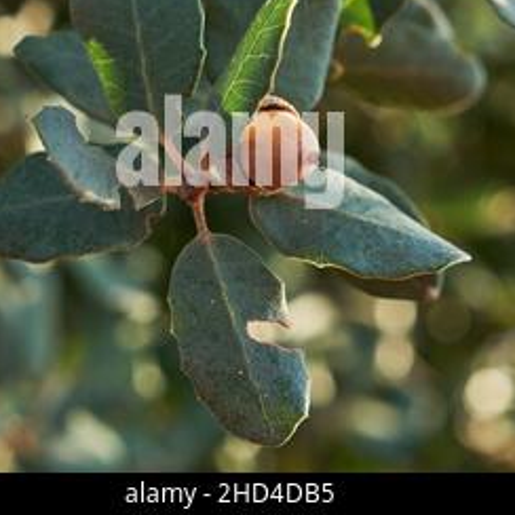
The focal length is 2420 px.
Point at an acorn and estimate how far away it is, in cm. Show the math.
Position in the image: (277, 146)
Endpoints: (277, 98), (277, 188)
Size in pixels = 188 - 98 = 90 px
Physical size ≈ 1.4 cm
Depth = focal length × physical size / size in pixels = 2420 × 1.4 / 90 = 37.6 cm
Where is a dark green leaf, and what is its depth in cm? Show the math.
Position in the image: (351, 231)
Endpoints: (250, 203), (465, 260)
Size in pixels = √((465 - 250)² + (260 - 203)²) = 222 px
Physical size ≈ 3.6 cm
Depth = focal length × physical size / size in pixels = 2420 × 3.6 / 222 = 39.2 cm
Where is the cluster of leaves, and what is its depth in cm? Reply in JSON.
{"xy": [239, 72], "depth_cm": 37.3}
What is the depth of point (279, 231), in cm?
38.9
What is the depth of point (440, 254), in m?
0.38
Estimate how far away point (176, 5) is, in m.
0.39
